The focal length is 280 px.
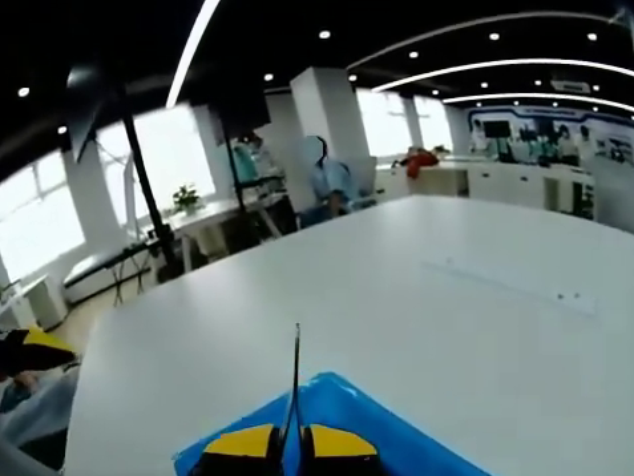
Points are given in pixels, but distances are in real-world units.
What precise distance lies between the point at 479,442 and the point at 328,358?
0.17 meters

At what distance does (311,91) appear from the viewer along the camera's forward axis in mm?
3527

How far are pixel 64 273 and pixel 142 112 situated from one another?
8.797 ft

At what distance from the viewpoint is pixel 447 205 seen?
0.85 metres

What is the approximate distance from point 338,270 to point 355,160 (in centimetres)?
197.0

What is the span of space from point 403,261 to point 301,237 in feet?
1.14

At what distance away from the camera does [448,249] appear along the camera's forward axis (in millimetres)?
493

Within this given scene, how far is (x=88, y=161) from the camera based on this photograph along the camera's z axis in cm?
302.4

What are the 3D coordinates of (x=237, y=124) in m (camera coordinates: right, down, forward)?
(-0.474, -0.733, 1.624)

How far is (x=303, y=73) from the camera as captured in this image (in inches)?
138.23

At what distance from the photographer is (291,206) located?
264.8 centimetres

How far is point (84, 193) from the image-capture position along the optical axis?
304.7 cm

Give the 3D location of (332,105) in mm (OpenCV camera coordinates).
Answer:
(253, -1839, 3587)

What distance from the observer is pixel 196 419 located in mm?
201

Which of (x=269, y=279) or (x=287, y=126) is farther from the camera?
(x=287, y=126)

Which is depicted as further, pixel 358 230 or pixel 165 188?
pixel 165 188

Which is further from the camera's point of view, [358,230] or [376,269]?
[358,230]

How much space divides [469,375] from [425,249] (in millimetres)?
333

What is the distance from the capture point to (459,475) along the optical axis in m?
0.09

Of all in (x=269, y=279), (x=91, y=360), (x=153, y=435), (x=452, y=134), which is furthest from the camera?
(x=452, y=134)

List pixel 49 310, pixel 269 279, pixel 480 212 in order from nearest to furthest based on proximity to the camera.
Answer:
pixel 269 279
pixel 480 212
pixel 49 310

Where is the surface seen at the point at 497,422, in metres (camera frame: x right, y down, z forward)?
(0.145, 0.129, 0.147)

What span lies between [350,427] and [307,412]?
1.25 inches
